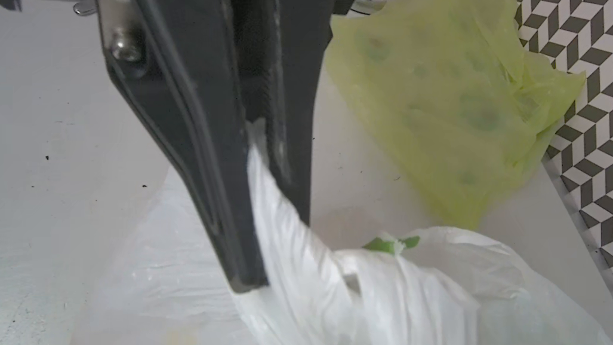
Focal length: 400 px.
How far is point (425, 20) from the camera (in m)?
0.580
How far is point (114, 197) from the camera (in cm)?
37.2
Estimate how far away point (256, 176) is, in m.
0.085
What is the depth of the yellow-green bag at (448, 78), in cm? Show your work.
True size: about 29.3 cm
Endpoints: (380, 9), (534, 165)
Apparent size = sqrt((534 - 380)^2 + (165 - 9)^2) = 219 px
Distance = focal length * true size / apparent size = 400 * 29.3 / 219 = 53.5 cm
